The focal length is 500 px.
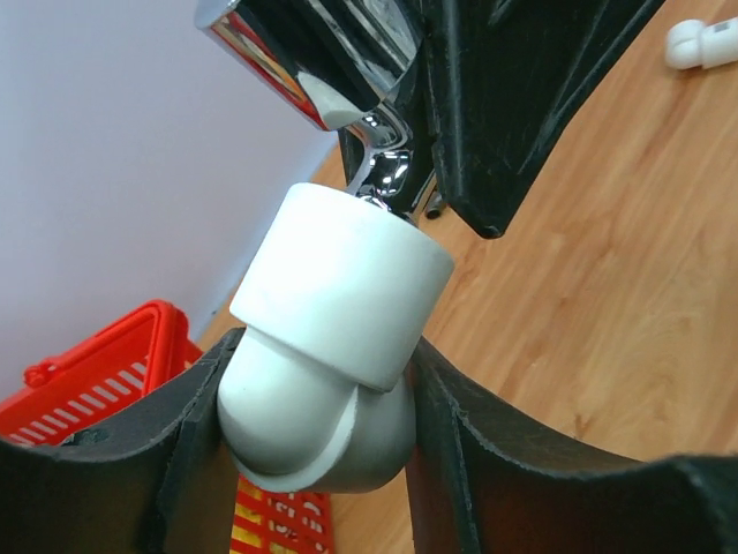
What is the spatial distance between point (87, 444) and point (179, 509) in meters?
0.016

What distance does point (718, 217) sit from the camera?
0.420m

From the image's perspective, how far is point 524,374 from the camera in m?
0.431

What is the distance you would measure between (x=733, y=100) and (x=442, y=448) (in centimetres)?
52.6

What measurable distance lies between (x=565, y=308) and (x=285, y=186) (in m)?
0.483

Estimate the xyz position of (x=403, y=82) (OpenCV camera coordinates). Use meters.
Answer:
(0.006, -0.035, 0.090)

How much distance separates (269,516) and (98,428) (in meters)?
0.312

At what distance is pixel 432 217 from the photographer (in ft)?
1.920

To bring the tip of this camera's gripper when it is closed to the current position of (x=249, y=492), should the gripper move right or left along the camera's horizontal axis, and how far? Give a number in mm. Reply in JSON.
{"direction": "left", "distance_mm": 71}

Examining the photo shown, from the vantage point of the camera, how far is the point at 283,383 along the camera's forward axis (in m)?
0.091

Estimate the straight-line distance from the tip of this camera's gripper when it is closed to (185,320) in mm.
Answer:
217

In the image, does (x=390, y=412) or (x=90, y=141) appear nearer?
(x=390, y=412)

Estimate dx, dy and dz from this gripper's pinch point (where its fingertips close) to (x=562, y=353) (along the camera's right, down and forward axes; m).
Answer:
(0.171, 0.045, 0.274)

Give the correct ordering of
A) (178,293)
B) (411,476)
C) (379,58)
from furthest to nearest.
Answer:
(178,293), (411,476), (379,58)

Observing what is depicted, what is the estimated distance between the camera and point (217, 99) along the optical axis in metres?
0.673

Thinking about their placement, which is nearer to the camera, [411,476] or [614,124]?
[411,476]

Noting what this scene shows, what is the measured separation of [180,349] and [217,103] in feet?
1.537

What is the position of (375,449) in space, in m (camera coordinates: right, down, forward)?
(0.001, 0.035, 0.100)

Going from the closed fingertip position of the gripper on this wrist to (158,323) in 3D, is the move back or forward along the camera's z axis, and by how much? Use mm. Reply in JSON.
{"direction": "forward", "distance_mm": 167}

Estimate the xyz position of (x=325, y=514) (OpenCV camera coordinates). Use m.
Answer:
(-0.039, 0.209, 0.434)

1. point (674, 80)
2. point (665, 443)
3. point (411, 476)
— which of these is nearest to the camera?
point (411, 476)

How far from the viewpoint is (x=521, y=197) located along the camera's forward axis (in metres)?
0.096

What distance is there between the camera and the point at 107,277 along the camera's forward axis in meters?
0.625

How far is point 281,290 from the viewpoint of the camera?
0.298ft

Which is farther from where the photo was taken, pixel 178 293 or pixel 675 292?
pixel 178 293

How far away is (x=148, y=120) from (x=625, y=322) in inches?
22.75

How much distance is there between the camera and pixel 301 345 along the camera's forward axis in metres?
0.089
